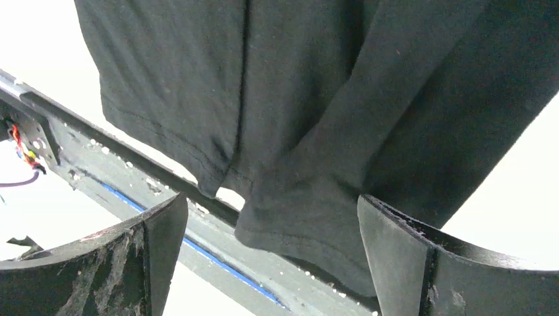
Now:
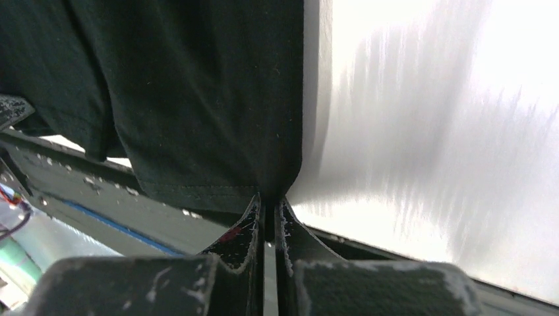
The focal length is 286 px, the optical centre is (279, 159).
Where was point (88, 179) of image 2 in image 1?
[148, 180]
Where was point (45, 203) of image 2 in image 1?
[76, 177]
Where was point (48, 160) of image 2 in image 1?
[104, 148]
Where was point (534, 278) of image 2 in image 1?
out of view
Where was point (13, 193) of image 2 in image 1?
[29, 153]
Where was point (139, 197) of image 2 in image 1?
[208, 215]
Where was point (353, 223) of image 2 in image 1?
hidden
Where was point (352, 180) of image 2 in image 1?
hidden
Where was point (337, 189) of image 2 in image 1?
hidden
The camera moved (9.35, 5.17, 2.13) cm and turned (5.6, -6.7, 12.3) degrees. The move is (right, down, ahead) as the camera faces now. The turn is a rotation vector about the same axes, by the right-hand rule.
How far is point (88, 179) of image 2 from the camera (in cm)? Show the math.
Same point in image 1: (148, 180)
Lens distortion: small
Without the rotation = (148, 180) rotated by (-5.6, 6.7, -12.3) degrees = (195, 230)
Disparity in x = 195 - 88 = 107 px
Pixels from centre = 195 - 279 = -84 px
Depth = (focal length * move right - pixels from centre * move ahead) / disparity = (286 * 9.35 - (-84) * 2.13) / 107 = (2674.1 - (-178.92)) / 107 = 2853.02 / 107 = 26.7 cm
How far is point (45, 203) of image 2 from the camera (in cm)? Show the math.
Same point in image 1: (76, 177)
Lens distortion: small
Without the rotation = (76, 177) rotated by (-5.6, 6.7, -12.3) degrees = (130, 240)
Disparity in x = 130 - 45 = 85 px
Pixels from centre = 130 - 279 = -149 px
Depth = (focal length * move right - pixels from centre * move ahead) / disparity = (286 * 9.35 - (-149) * 2.13) / 85 = (2674.1 - (-317.37)) / 85 = 2991.47 / 85 = 35.2 cm
